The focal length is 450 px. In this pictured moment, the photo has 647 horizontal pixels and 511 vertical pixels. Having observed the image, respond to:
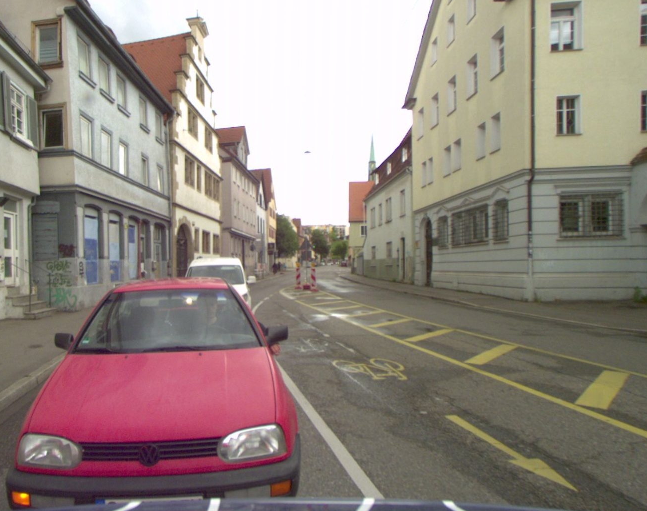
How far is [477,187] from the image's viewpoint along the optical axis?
2114 centimetres

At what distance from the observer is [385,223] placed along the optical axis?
121 ft

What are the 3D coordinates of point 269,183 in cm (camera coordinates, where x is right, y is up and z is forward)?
(-789, 963, 6116)

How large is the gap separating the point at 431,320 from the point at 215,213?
21497mm

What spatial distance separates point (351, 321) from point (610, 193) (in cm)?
1059

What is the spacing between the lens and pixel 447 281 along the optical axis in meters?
24.4

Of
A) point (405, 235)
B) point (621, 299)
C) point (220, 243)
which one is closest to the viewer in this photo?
point (621, 299)

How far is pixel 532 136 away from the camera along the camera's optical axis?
57.8 feet

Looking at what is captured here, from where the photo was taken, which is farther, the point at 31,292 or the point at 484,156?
the point at 484,156

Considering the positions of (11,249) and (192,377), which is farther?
(11,249)

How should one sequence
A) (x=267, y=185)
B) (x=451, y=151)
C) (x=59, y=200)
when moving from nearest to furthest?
(x=59, y=200) < (x=451, y=151) < (x=267, y=185)

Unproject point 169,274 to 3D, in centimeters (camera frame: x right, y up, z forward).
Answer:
(-808, -96, 2226)

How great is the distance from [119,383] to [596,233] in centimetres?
1846

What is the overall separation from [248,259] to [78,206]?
3174 cm

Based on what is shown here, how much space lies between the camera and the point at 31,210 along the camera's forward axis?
12.4m

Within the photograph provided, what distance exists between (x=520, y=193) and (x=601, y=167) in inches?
94.2

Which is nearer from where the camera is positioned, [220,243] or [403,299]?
[403,299]

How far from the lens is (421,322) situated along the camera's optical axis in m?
13.2

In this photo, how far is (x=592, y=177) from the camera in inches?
705

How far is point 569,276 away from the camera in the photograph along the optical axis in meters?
17.9

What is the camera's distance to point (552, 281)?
17.7 meters

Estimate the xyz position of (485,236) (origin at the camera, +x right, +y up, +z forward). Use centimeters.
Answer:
(632, 74, 2133)

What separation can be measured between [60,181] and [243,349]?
38.7ft
